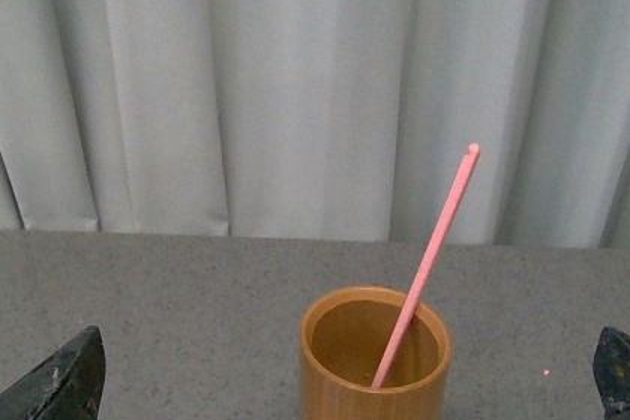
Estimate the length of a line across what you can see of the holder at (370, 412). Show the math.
Actual span ~ 7.4 cm
Edges: (302, 412), (440, 412)
Apparent span = 440 - 302 = 138 px
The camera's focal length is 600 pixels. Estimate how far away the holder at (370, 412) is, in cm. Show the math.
Depth = focal length * actual span / apparent span = 600 * 7.4 / 138 = 32.2 cm
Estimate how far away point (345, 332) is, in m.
0.36
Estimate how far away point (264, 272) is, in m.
0.58
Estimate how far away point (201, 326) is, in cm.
51.8
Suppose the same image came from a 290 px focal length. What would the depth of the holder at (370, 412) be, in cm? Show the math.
Depth = focal length * actual span / apparent span = 290 * 7.4 / 138 = 15.6 cm
